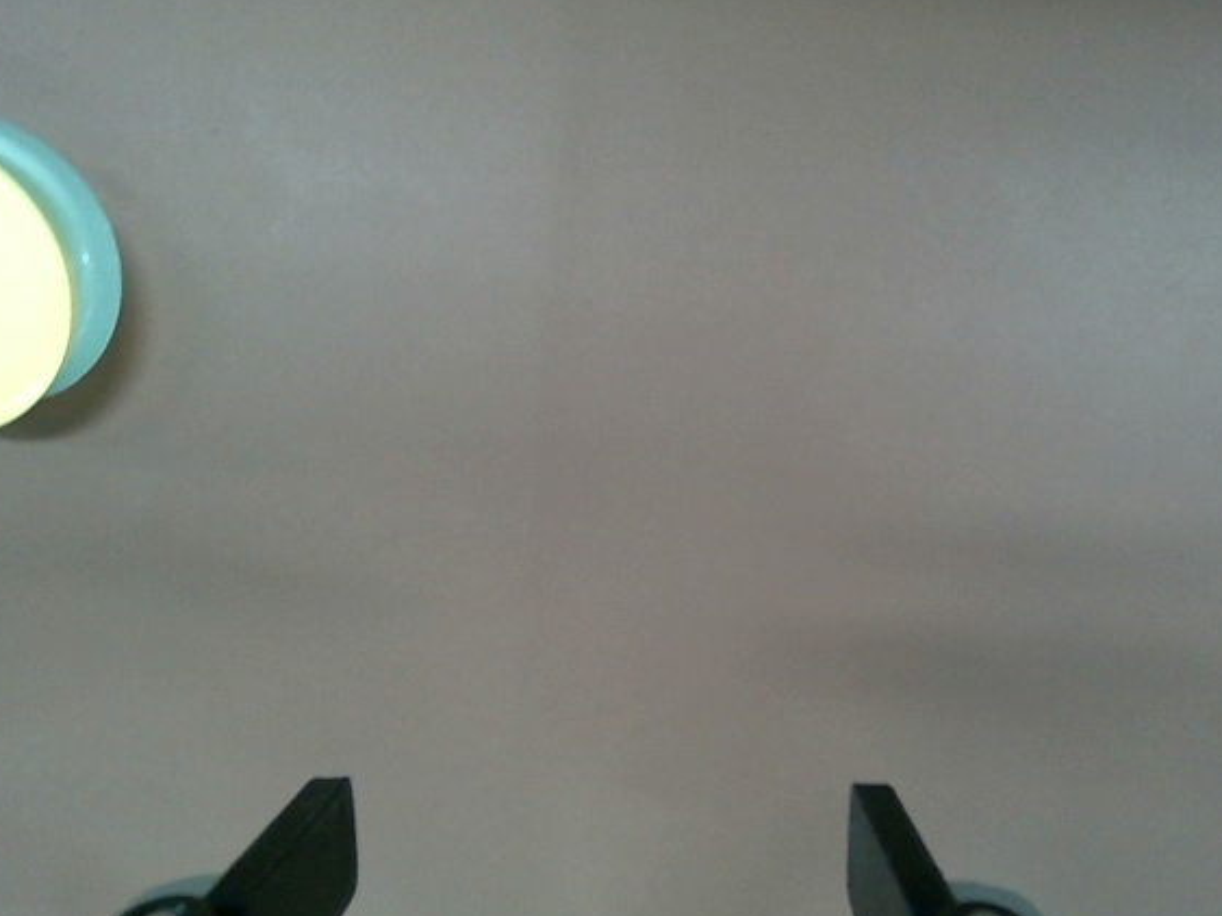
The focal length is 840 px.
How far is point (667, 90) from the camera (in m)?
0.52
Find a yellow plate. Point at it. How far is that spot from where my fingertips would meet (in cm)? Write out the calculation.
Where the fingertips would meet: at (612, 804), depth ≈ 16.4 cm
Yellow plate: at (18, 272), depth ≈ 50.3 cm
Ahead = object depth − fingertip depth = 50.3 − 16.4 = 33.9 cm
Right of the fingertips ≈ -38.2 cm
Down from the fingertips ≈ -19.7 cm
Total distance = √(ahead² + right² + down²) = √(33.9² + (-38.2)² + (-19.7)²) = 54.7 cm
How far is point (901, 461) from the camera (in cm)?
56.3
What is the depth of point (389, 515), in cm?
58.0
